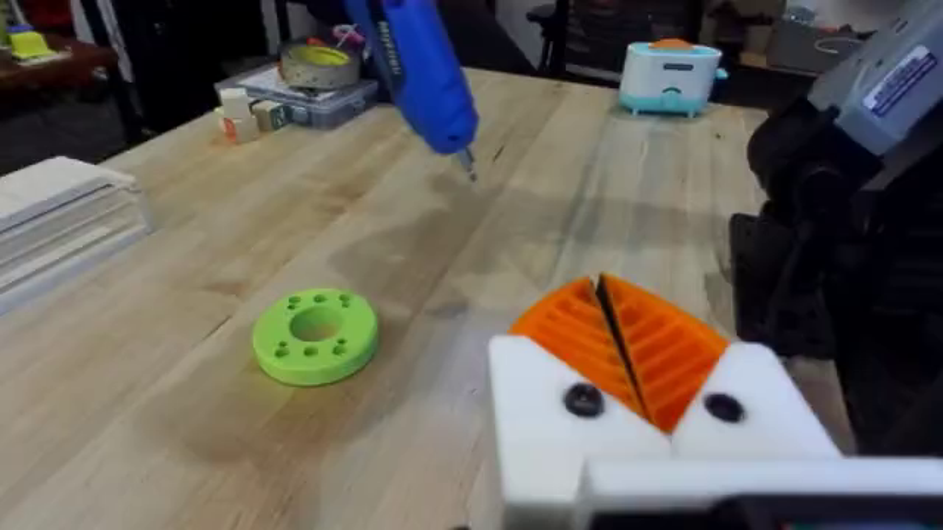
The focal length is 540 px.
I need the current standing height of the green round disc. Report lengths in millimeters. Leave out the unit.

20

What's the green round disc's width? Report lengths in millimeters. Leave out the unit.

87

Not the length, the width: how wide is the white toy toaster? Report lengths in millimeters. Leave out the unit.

129

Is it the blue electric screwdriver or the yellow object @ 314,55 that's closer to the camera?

blue electric screwdriver

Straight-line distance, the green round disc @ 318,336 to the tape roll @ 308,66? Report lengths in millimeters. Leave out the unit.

465

